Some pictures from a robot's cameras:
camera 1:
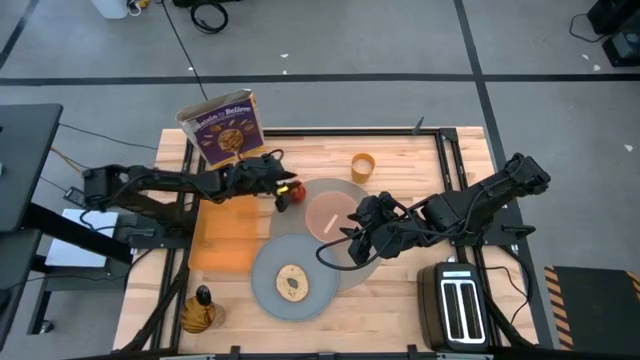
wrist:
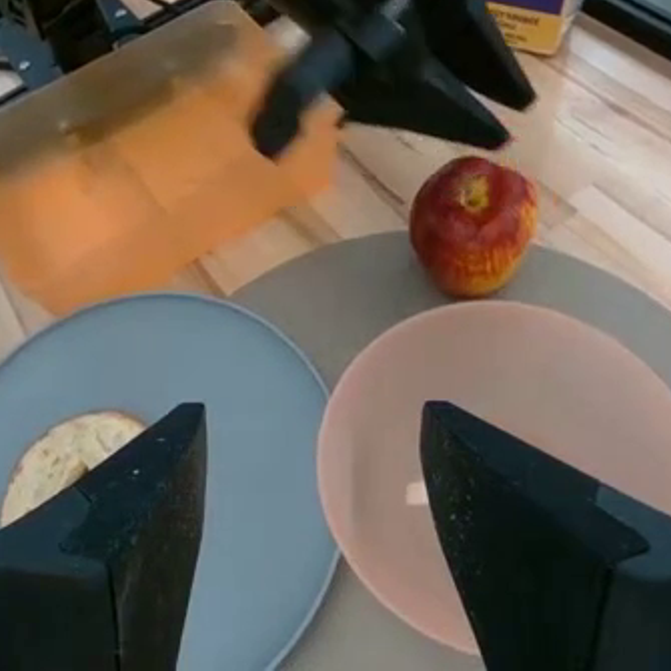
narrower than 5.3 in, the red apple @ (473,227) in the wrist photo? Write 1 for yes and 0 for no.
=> 1
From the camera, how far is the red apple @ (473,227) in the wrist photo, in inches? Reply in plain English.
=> The red apple @ (473,227) in the wrist photo appears at a camera distance of 14.2 in.
